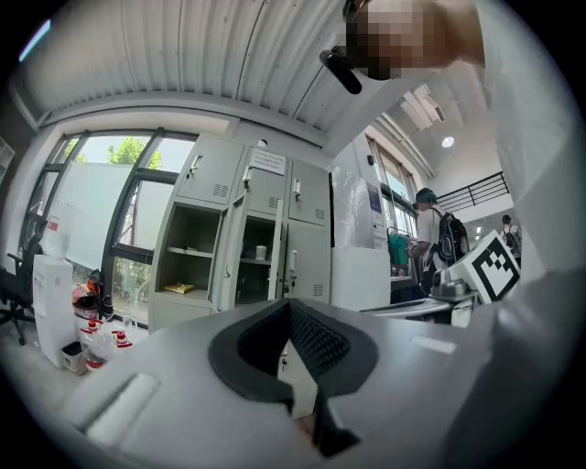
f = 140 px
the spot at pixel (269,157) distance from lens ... 31.2 in
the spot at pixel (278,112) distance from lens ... 56.2 in
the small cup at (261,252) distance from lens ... 28.0 in
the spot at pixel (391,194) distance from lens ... 117.0 in
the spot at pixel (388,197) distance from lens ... 118.0 in
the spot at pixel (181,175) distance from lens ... 22.1 in
